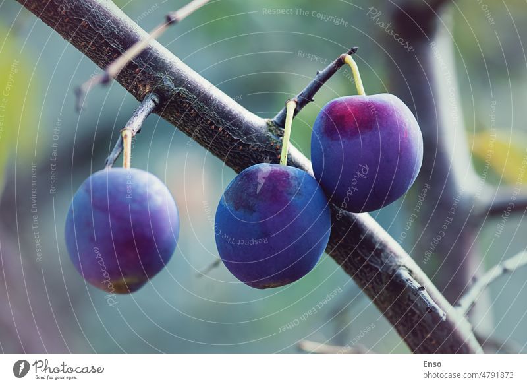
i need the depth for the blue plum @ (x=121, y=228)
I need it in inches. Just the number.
8

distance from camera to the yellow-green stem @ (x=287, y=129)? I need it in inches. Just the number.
8

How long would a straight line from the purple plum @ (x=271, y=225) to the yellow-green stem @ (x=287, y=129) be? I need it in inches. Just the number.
1

